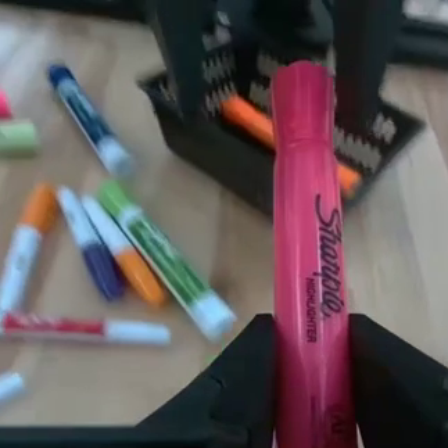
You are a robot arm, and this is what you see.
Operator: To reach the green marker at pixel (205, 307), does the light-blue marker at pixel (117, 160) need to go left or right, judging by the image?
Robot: right
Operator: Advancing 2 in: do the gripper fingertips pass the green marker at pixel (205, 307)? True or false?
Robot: False
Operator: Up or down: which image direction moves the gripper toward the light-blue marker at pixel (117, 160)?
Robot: up
